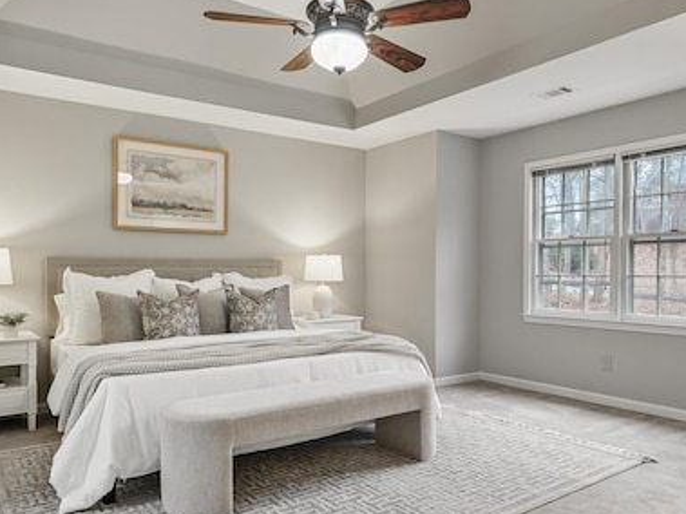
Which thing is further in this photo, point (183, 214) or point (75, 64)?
point (183, 214)

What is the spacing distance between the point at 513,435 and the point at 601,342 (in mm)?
1521

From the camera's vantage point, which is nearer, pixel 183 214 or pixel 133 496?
pixel 133 496

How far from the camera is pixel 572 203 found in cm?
518

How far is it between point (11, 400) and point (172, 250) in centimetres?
177

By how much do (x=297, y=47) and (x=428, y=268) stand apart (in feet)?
7.79

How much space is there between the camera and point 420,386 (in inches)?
132

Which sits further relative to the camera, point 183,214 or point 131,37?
point 183,214

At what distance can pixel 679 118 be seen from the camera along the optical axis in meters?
4.32

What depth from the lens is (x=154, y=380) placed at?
114 inches

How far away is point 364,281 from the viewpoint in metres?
6.47

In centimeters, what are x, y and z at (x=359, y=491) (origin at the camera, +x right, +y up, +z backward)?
(9, -122, -292)

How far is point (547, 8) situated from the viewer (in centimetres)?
365

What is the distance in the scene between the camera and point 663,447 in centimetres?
358

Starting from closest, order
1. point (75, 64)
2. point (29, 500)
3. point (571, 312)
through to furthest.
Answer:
point (29, 500) → point (75, 64) → point (571, 312)

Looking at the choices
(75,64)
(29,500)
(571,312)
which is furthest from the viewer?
(571,312)

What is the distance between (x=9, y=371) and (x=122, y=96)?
7.55ft

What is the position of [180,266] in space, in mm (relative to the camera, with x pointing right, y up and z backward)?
(-1456, -94, -5219)

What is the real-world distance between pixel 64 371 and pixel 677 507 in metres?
3.57

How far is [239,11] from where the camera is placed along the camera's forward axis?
4352 mm

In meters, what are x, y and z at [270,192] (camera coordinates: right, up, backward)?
(-0.72, 0.65, -5.83)

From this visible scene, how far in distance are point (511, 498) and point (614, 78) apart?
9.94 ft

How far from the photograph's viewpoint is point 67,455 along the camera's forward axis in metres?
2.81
